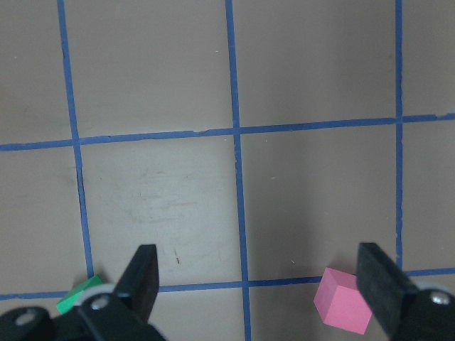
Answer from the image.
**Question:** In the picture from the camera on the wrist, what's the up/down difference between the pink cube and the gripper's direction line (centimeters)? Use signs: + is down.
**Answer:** 21.0

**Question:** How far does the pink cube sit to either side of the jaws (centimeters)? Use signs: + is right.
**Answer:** 13.4

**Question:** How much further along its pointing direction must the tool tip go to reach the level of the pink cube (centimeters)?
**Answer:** 26.1

